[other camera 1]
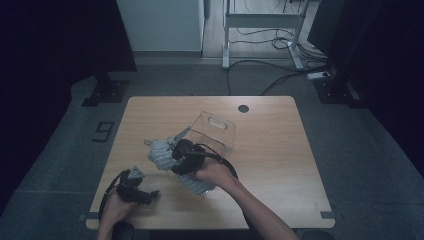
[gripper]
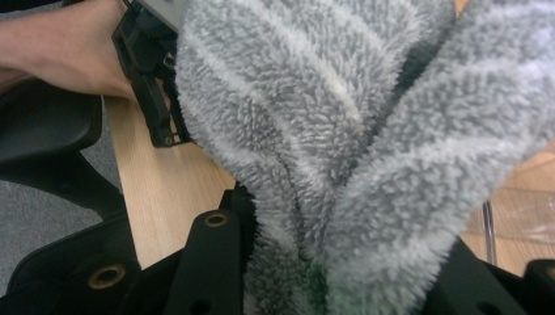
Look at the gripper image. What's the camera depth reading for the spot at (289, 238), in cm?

7.8

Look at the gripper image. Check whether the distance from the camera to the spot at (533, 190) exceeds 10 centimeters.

Yes

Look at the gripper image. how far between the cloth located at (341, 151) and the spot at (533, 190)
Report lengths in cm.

26.9

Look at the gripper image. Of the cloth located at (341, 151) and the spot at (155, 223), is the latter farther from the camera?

Yes

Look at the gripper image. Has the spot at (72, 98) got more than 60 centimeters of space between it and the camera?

No

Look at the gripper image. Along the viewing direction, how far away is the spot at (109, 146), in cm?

94.7

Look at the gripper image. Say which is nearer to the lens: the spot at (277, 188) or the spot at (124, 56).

spot at (277, 188)

